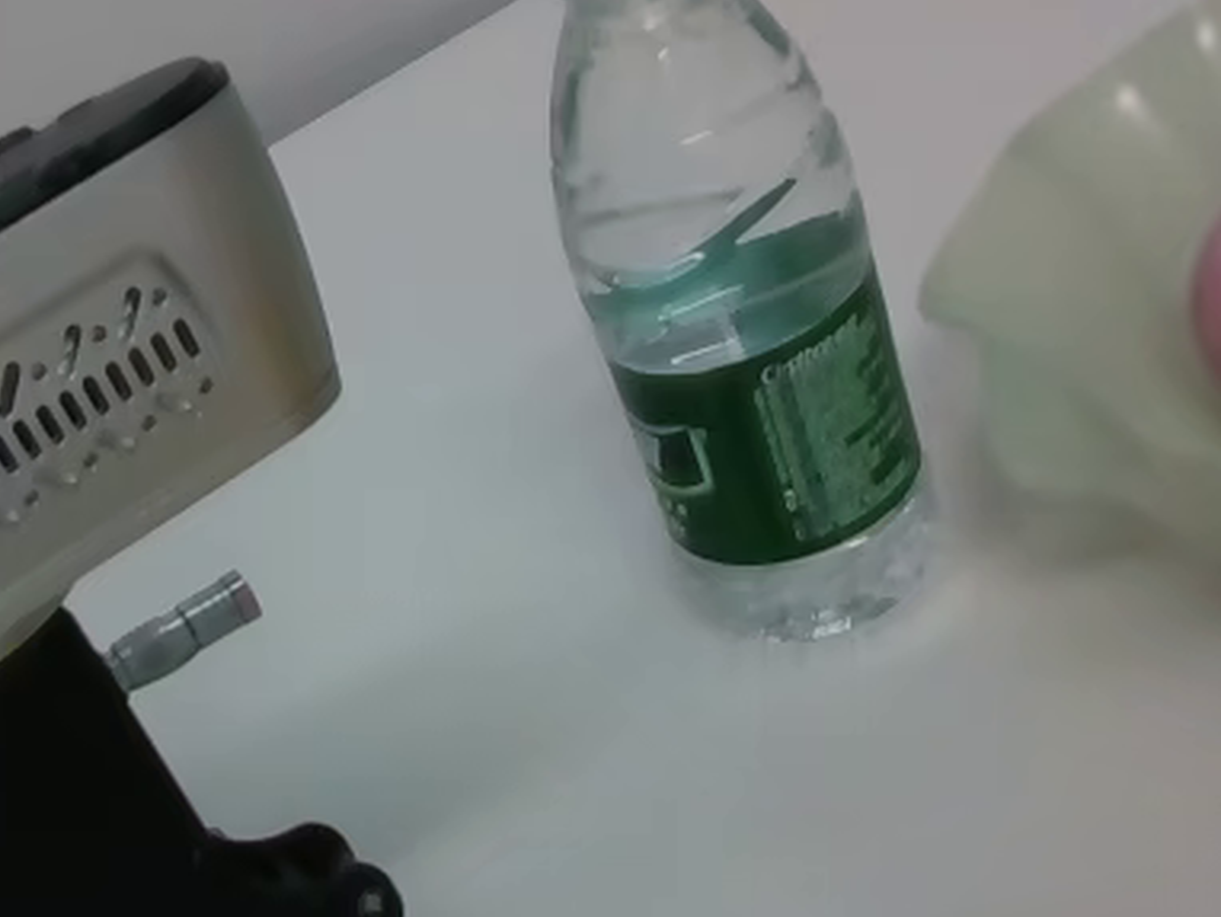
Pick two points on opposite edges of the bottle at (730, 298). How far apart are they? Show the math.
True span ≈ 5.8 cm
Edge pixels: (594, 332), (874, 264)
Span in pixels = √((874 − 594)² + (332 − 264)²) = 288 px
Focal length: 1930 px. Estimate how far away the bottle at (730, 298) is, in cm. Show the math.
Depth = focal length × true span / span in pixels = 1930 × 5.8 / 288 = 38.9 cm
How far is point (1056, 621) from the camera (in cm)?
42.7
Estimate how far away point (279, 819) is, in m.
0.483
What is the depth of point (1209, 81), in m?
0.470
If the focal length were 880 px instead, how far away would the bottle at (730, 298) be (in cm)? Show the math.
Depth = focal length × true span / span in pixels = 880 × 5.8 / 288 = 17.7 cm
